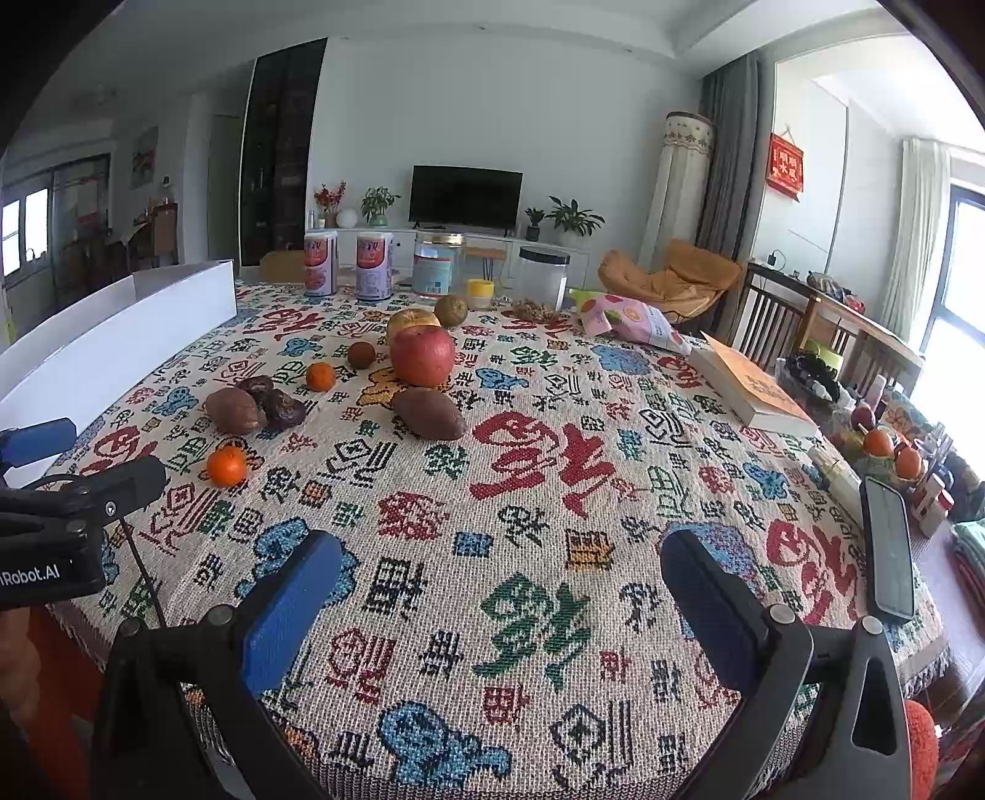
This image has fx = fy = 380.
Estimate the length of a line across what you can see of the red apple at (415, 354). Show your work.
True size ≈ 6.6 cm
Endpoints: (390, 351), (454, 359)
Size in pixels = sqrt((454 - 390)^2 + (359 - 351)^2) = 64 px
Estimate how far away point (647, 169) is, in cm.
237.6
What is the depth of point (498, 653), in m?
0.169
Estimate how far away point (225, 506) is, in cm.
21.3
